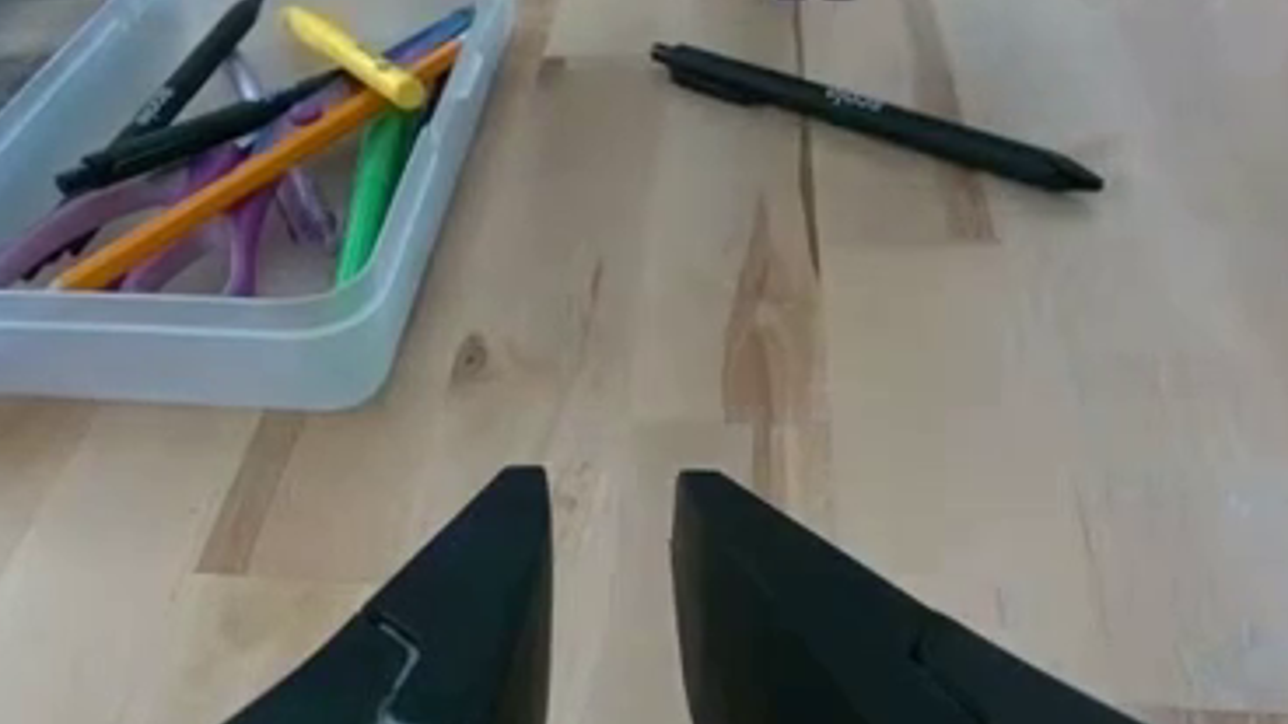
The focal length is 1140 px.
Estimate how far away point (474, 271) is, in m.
0.306
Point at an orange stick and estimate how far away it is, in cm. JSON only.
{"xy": [204, 204], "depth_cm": 29.7}
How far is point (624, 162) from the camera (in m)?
0.337
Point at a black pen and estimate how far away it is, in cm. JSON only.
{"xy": [726, 78], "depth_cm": 35.4}
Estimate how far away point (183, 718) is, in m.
0.214
